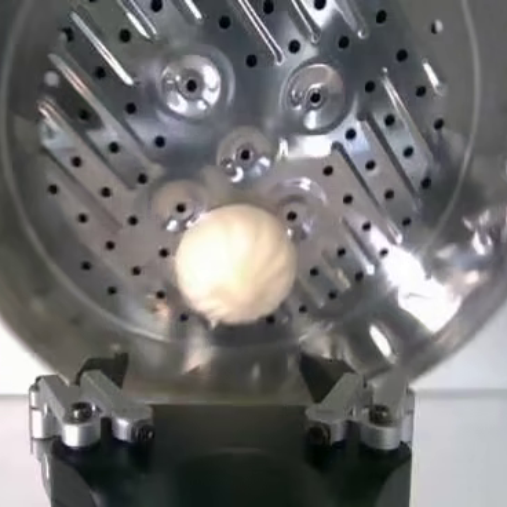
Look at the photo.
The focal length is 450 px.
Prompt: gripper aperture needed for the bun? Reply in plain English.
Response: It's about 76 millimeters across.

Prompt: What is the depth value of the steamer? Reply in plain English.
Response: Close to 263 millimeters.

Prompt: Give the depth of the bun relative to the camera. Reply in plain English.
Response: Maybe 261 millimeters.

